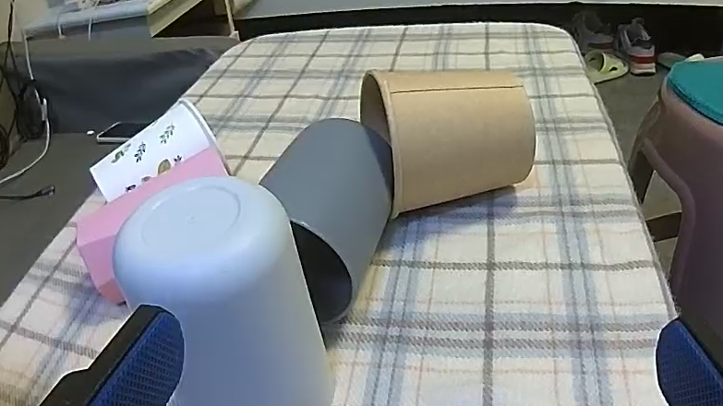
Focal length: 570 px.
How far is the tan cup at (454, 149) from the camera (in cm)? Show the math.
Physical size: about 7.4 cm
Edges: (434, 71), (467, 196)
Apparent size = sqrt((467 - 434)^2 + (196 - 71)^2) = 129 px
Depth = focal length * physical size / apparent size = 570 * 7.4 / 129 = 32.7 cm
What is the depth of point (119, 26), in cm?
107.0
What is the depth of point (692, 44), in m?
1.75
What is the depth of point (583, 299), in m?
0.27
